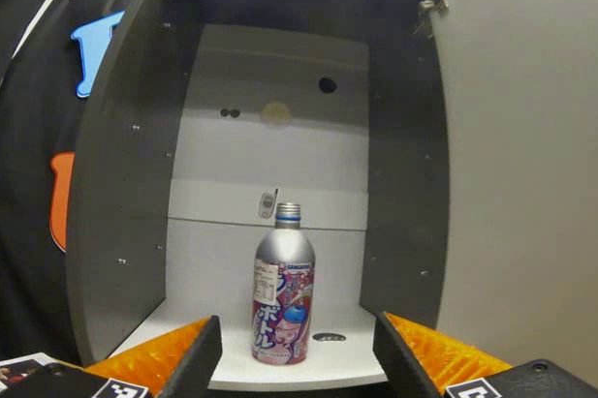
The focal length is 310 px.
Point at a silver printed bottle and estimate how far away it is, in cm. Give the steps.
Location: (284, 271)
Edge pixels: (254, 282), (312, 285)
Apparent size = √((312 - 254)² + (285 - 282)²) = 58 px
Real size ≈ 5.5 cm
Distance = focal length · real size / apparent size = 310 · 5.5 / 58 = 29.4 cm
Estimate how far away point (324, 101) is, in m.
0.559
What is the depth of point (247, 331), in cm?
36.6
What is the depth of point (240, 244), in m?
0.498
